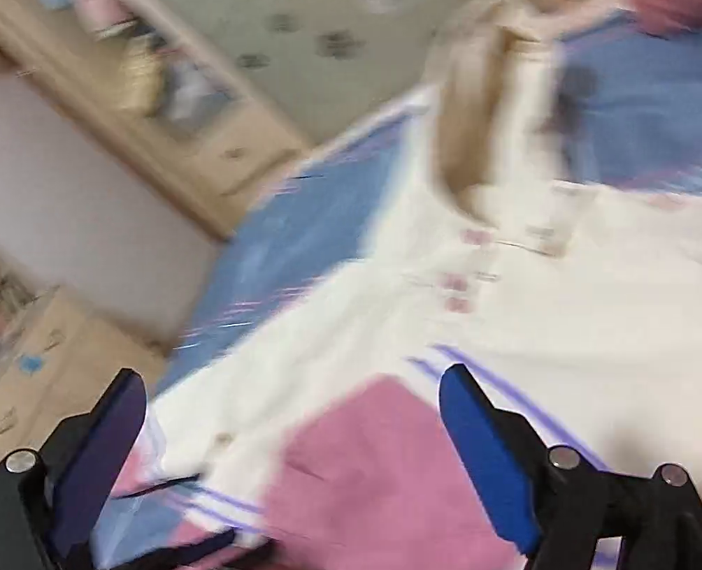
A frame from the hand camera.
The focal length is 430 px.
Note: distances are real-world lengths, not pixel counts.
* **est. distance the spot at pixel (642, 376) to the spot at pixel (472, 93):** 13.3 inches.
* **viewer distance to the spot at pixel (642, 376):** 8.5 inches.
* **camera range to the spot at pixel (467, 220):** 15.3 inches.
